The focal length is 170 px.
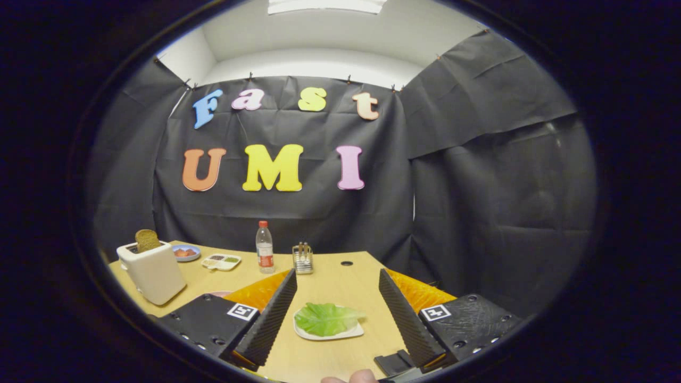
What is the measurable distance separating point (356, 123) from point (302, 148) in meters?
0.426

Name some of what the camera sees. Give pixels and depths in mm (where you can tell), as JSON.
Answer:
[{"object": "boxy white toaster", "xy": [154, 271]}, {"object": "brown bread slice", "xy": [147, 240]}, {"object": "small white tray", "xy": [356, 331]}, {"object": "smooth wooden counter", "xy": [330, 276], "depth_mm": 540}]

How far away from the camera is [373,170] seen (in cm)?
109.9

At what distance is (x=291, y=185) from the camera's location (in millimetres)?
961

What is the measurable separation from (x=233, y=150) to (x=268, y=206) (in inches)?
18.65

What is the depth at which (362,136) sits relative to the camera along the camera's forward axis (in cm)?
108.6

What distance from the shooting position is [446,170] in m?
0.802

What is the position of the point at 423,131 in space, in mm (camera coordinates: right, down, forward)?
(502, -462, 950)

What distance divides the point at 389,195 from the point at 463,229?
0.544 metres

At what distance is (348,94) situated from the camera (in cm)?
109.0

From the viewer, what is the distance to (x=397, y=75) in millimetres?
1227

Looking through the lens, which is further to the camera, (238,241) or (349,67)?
(349,67)

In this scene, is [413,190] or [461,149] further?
[413,190]

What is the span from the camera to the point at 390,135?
1.129 metres

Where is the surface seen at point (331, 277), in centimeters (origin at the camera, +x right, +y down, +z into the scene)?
(-5.0, 33.4, 52.9)

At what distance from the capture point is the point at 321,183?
39.68 inches

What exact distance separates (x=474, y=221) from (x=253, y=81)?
1769 millimetres

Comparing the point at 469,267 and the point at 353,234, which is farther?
the point at 353,234
